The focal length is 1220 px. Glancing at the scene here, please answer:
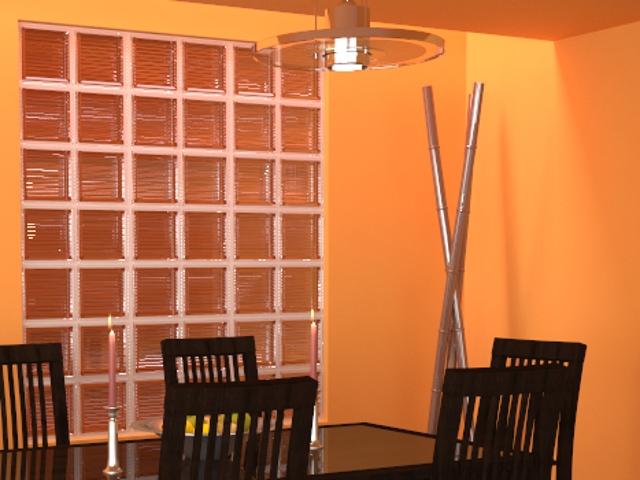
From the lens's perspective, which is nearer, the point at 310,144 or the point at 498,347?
the point at 498,347

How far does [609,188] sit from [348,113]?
878mm

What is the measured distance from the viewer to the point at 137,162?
12.3 ft

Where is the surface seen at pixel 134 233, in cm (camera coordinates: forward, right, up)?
(373, -57, 2)

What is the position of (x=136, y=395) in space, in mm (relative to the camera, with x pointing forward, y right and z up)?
(3721, -568, -481)

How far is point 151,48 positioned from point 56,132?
41 cm

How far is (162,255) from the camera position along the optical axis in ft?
12.4

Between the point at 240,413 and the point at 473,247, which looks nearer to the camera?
the point at 240,413

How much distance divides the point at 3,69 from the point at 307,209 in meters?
1.13

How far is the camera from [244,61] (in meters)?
3.97

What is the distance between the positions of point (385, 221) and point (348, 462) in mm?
1781

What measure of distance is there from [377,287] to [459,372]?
1.97 meters

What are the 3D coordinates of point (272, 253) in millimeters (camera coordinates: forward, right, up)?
(4017, -158, -43)

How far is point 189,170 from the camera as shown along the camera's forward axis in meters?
3.86

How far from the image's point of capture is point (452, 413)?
2266 mm

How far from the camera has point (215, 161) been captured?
3.91 m

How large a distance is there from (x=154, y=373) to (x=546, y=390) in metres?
1.68

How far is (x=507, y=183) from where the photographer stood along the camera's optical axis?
427cm

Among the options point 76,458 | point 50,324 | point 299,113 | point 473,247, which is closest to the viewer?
point 76,458

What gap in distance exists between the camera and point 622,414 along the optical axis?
3829 mm

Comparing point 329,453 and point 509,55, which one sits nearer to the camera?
point 329,453

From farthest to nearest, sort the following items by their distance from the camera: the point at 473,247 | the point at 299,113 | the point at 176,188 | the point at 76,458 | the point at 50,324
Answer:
the point at 473,247
the point at 299,113
the point at 176,188
the point at 50,324
the point at 76,458

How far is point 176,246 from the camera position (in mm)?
3817
